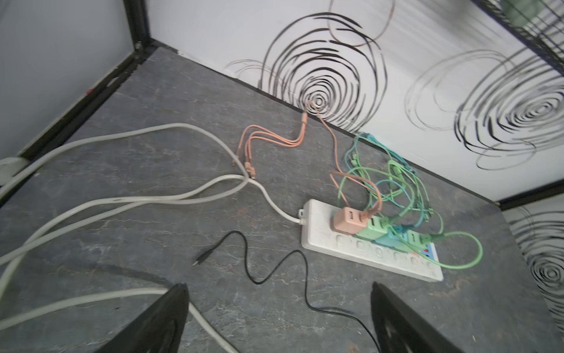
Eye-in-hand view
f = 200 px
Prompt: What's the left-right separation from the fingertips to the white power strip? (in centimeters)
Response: right: 8

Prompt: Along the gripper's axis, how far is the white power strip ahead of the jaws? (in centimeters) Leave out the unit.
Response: 19

